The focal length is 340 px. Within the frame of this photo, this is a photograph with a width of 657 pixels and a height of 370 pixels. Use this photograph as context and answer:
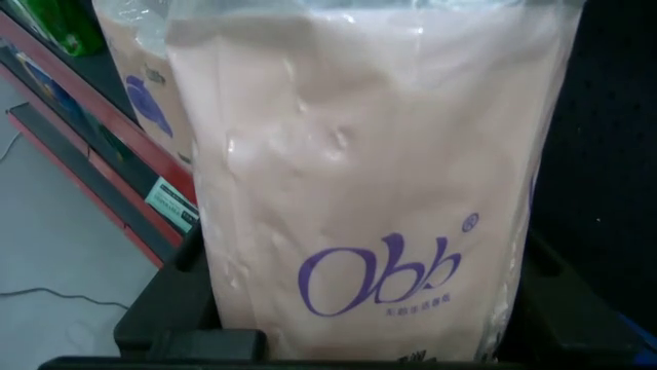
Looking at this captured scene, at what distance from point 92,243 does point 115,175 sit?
71.1 cm

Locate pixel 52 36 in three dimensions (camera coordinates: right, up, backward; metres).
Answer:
(-0.429, 0.231, -0.535)

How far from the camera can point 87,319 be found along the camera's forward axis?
4.225ft

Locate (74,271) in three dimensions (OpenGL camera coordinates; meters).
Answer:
(-0.980, -0.345, -1.321)

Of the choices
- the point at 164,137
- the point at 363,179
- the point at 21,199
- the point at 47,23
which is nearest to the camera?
the point at 363,179

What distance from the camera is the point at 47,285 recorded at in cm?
125.6

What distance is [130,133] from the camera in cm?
51.3

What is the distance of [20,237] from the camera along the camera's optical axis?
1.274 m

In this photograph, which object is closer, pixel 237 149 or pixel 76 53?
pixel 237 149

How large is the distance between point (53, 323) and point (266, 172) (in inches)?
62.96

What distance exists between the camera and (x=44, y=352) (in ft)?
3.873

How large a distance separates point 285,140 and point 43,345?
1.598 m

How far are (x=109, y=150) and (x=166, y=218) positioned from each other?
26.7cm

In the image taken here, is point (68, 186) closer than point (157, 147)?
No

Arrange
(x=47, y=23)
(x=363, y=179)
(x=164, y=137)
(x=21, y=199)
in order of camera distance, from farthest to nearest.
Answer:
(x=21, y=199) > (x=47, y=23) > (x=164, y=137) > (x=363, y=179)

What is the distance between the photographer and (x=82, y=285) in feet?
4.323

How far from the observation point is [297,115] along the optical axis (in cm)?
5.8

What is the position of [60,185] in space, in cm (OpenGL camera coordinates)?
(-112.5, -1.0, -143.6)

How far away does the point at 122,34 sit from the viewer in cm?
32.7

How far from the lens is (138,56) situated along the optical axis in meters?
0.324

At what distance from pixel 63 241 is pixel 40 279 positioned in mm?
155

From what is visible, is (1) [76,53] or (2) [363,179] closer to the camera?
(2) [363,179]
